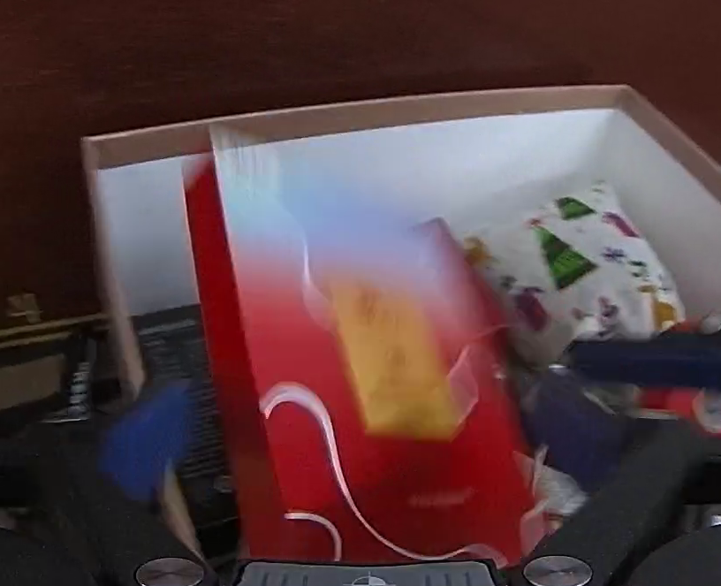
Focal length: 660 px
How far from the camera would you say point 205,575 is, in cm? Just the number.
6.4

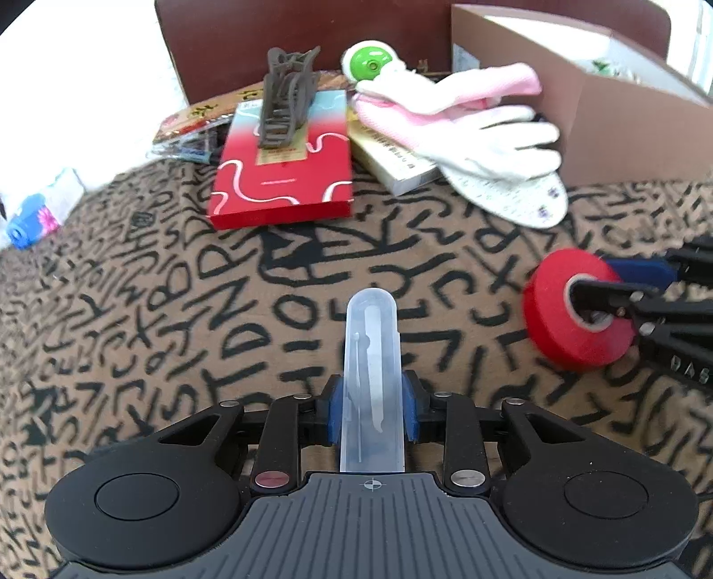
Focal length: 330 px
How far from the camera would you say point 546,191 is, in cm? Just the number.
21.9

